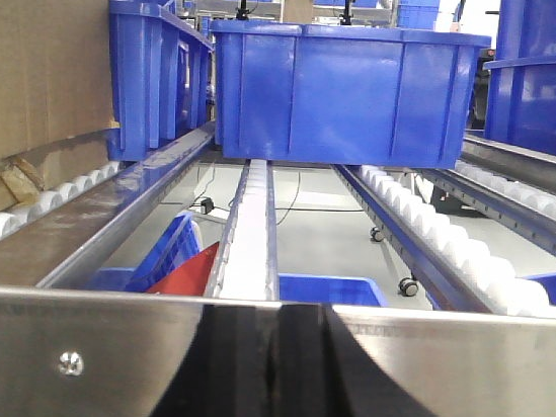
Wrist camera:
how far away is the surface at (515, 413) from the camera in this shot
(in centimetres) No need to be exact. 19 centimetres
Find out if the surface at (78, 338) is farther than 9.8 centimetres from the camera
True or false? True
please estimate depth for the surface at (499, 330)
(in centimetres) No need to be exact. 19 centimetres
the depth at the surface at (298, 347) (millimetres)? 94 millimetres
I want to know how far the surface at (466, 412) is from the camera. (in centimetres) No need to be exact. 19 centimetres
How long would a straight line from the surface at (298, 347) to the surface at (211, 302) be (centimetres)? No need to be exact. 10 centimetres
